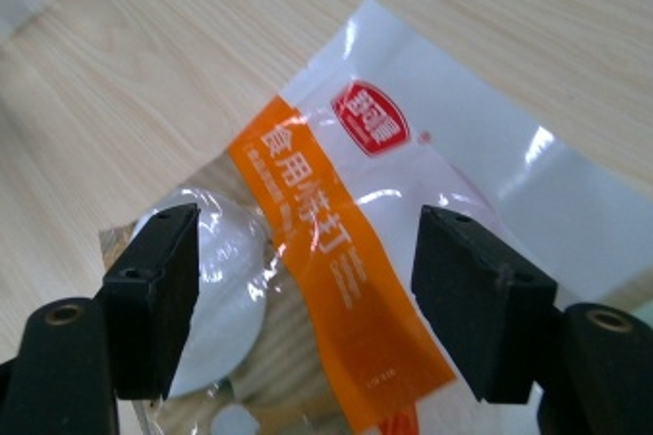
**Question:** Measure the width of the red label from the image. [centimeters] Reply in plain English.
**Answer:** Edge to edge, the red label spans 2.0cm.

